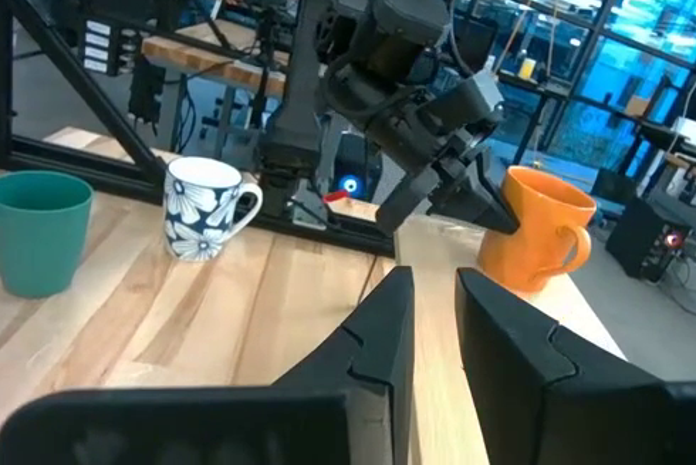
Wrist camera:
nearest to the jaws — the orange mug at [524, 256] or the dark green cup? the orange mug
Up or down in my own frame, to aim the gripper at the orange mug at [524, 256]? down
